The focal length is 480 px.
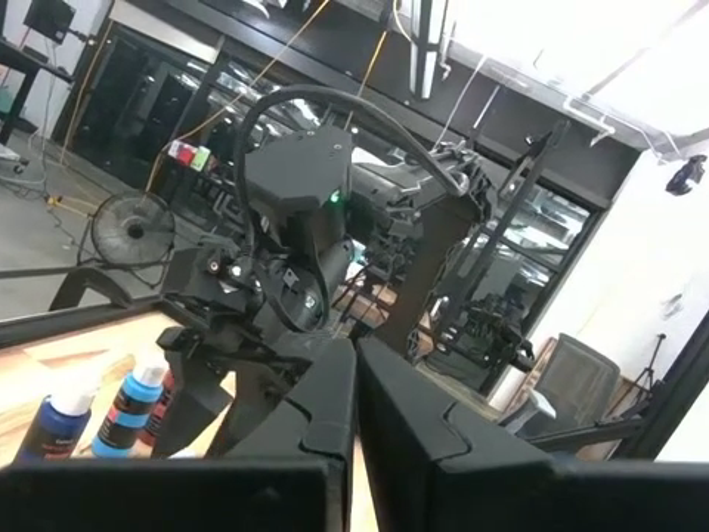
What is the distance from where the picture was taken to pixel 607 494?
37 millimetres

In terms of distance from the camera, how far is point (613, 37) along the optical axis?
2.940 m

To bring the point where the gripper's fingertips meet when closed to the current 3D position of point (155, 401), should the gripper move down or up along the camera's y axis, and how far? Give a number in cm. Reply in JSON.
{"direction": "down", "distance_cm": 9.8}

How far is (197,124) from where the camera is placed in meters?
3.983

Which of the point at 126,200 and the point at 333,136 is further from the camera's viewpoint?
the point at 126,200

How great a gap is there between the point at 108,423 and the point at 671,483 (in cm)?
44.7

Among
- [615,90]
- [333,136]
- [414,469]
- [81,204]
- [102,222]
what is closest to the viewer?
[414,469]

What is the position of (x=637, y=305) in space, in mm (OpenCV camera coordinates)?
(2003, 279, 3538)

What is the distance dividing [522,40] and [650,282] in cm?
193.8

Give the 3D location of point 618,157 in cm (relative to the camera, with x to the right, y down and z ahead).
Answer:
(195.2, -80.9, 370.0)

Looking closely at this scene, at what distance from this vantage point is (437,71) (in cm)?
366.7

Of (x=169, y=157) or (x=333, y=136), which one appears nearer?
(x=333, y=136)

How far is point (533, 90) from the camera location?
370.6cm

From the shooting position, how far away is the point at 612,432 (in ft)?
2.195

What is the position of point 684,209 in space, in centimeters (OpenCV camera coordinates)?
(231.5, -40.1, 352.7)

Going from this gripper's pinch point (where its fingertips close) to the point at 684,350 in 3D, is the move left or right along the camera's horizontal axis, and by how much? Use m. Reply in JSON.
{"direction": "right", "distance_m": 0.441}

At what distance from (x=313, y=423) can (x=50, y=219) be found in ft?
12.973

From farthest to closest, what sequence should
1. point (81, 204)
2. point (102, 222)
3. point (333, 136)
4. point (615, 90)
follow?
point (81, 204) → point (615, 90) → point (102, 222) → point (333, 136)

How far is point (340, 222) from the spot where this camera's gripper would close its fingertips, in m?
0.226

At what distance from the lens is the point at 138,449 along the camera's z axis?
435 millimetres

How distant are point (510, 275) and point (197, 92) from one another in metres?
2.972

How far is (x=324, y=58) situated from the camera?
3.894 metres

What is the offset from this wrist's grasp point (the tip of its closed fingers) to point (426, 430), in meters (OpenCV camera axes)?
(0.008, 0.002, -0.044)

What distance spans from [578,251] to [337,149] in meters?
3.735

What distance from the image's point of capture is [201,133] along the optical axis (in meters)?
3.871

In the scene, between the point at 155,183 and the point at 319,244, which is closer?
the point at 319,244

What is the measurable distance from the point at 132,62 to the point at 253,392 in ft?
15.108
